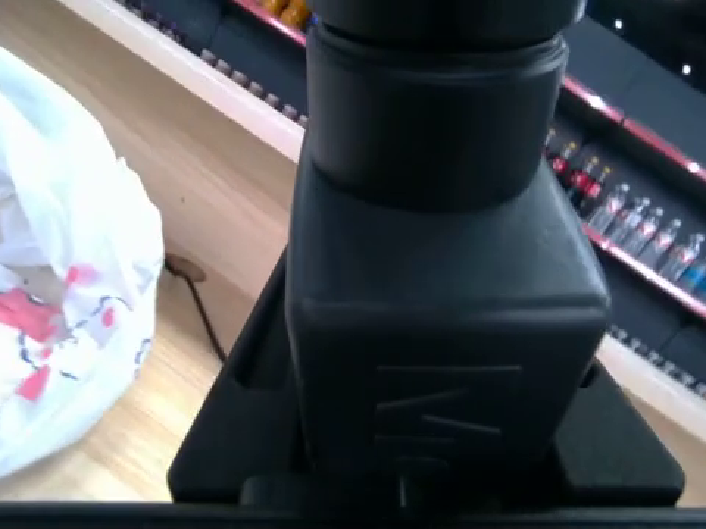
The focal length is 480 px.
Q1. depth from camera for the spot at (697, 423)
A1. 365 millimetres

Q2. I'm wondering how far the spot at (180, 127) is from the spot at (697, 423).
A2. 545 millimetres

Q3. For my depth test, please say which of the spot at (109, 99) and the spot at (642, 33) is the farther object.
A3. The spot at (642, 33)

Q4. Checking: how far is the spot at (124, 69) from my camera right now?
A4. 507 millimetres

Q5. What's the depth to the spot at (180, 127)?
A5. 510 millimetres

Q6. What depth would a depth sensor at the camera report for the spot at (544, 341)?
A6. 55 millimetres

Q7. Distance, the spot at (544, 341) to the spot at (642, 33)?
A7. 2494 millimetres

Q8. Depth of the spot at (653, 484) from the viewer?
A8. 65 millimetres

